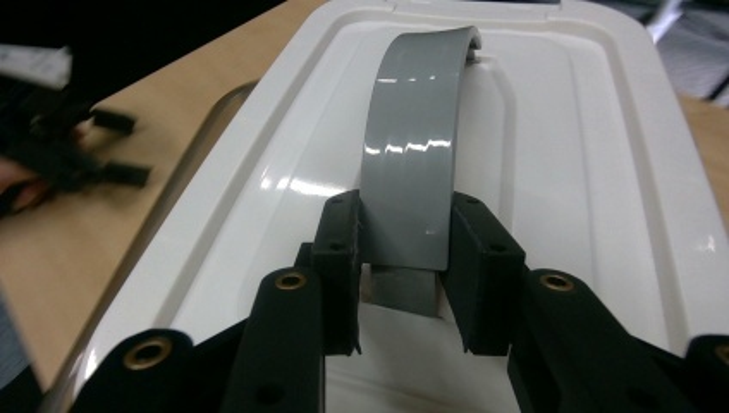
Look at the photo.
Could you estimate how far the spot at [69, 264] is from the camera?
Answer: 0.333 m
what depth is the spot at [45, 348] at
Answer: 0.288 m
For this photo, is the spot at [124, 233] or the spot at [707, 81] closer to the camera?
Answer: The spot at [124, 233]
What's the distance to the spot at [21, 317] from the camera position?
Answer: 0.306 m
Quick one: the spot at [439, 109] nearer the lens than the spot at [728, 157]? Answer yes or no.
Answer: Yes
